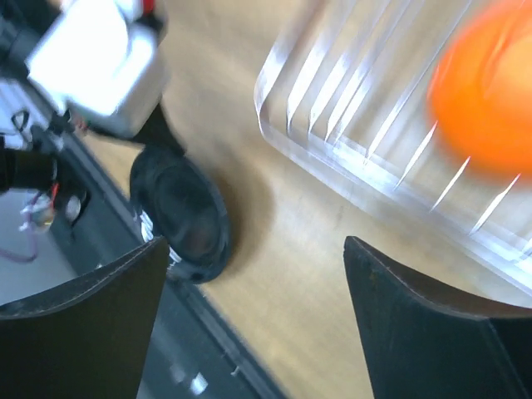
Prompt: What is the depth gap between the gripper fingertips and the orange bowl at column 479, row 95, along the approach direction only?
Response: 0.079 m

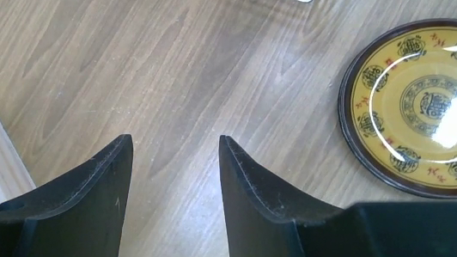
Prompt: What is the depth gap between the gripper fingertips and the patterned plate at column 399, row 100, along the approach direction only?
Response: 0.110 m

